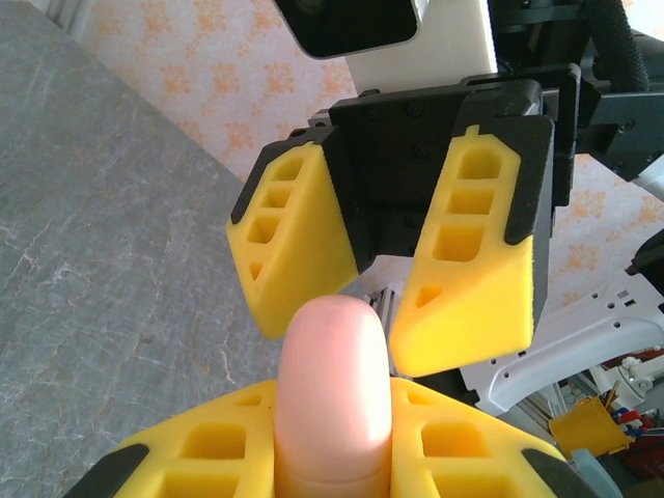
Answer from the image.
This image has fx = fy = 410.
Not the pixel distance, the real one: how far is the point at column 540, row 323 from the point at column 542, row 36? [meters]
~0.303 meters
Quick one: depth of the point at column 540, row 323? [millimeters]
~412 millimeters
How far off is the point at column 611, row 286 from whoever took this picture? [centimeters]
~38.1 centimeters
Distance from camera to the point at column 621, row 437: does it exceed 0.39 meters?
yes
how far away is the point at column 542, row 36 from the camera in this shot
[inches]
~7.6 inches
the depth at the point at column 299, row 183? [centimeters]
~13.0 centimeters
